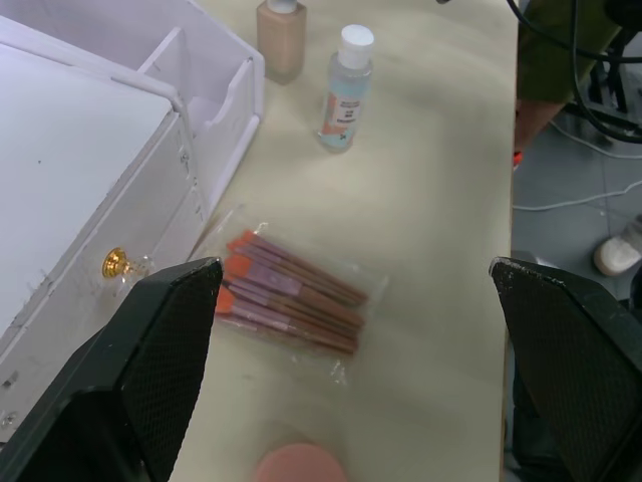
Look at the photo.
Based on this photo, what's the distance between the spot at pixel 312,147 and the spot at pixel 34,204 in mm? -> about 228mm
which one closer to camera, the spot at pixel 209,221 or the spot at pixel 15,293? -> the spot at pixel 15,293
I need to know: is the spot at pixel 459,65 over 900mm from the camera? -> no
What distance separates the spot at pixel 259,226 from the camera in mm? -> about 299mm
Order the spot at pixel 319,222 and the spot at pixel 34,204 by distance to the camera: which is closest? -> the spot at pixel 34,204
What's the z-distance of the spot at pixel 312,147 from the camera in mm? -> about 345mm
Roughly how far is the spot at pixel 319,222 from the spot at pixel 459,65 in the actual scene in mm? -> about 263mm
